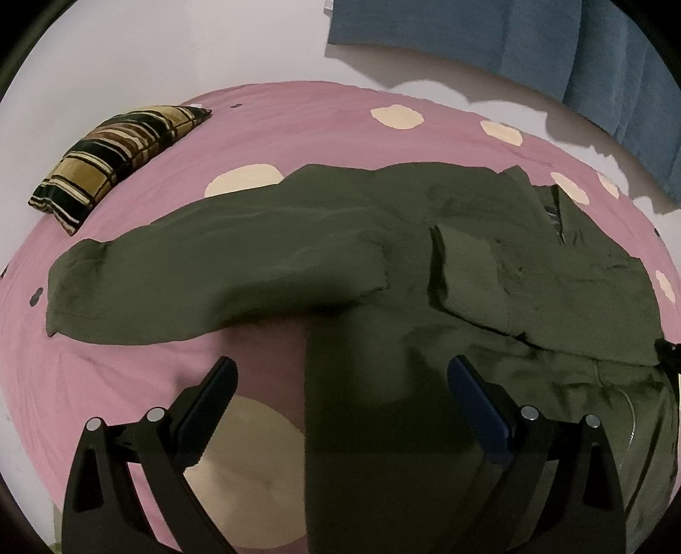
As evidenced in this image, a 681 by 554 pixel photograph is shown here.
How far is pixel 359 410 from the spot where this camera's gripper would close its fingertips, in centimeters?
3.9

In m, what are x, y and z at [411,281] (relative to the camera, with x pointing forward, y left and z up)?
(0.201, -0.055, 0.004)

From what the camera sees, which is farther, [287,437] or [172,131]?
[172,131]

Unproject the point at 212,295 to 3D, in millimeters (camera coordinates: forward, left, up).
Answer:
(180, 98, -7)

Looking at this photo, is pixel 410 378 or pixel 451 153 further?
pixel 451 153

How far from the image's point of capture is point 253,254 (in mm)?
213

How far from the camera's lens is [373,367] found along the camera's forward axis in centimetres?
15.4

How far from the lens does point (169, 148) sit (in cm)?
38.3

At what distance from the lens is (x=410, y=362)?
0.157 m

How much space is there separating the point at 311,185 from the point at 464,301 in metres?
0.196

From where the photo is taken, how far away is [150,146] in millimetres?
350

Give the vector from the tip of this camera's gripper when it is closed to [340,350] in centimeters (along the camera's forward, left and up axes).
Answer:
(3.0, 0.1, -0.5)

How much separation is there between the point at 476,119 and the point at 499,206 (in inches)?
14.87

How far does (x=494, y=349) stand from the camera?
0.170m

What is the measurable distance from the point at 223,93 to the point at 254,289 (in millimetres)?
763

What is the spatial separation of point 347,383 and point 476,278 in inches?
4.99

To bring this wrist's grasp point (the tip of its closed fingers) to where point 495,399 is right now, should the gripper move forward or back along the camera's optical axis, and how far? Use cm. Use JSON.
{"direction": "back", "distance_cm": 5.9}

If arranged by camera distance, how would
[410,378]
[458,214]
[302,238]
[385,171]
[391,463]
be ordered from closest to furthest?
1. [391,463]
2. [410,378]
3. [302,238]
4. [458,214]
5. [385,171]

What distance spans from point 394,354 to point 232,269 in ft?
0.470

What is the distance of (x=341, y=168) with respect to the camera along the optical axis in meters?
0.296

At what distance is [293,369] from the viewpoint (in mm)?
160

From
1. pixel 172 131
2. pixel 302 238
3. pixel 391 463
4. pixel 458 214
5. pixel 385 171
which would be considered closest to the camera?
pixel 391 463

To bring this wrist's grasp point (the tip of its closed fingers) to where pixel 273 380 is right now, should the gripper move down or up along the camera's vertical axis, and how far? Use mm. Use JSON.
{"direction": "down", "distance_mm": 25}

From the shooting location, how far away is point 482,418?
0.073 m

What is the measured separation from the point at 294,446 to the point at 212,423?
73 millimetres

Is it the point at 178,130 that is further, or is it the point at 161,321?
the point at 178,130

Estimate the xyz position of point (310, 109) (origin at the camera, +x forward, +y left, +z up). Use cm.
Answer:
(43.3, 6.3, 35.4)
